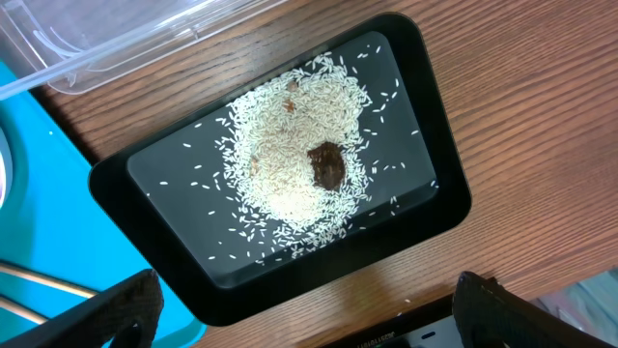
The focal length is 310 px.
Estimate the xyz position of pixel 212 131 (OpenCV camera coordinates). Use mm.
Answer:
(-80, -35, 269)

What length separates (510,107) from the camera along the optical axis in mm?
282

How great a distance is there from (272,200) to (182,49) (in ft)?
0.487

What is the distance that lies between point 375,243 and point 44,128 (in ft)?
1.000

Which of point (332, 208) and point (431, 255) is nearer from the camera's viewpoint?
point (332, 208)

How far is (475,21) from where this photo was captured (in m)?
0.254

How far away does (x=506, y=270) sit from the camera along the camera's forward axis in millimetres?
352

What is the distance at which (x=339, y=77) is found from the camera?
0.260 m

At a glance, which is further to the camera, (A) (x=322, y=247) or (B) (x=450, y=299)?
(B) (x=450, y=299)

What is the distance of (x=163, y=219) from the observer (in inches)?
11.63

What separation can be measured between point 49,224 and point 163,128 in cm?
14.7

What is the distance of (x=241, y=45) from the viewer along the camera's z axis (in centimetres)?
24.9

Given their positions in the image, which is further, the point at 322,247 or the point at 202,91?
the point at 322,247

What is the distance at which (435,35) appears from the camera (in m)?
0.256

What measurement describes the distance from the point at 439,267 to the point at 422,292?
0.123 ft

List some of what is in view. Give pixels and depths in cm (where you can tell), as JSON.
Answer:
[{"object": "clear tub", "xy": [115, 39]}, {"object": "teal tray", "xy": [40, 193], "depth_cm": 27.6}, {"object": "black tray", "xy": [110, 184], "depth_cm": 25.6}]

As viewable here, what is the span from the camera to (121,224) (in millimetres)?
253

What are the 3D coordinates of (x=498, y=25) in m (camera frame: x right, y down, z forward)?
(0.159, -0.122, 0.256)
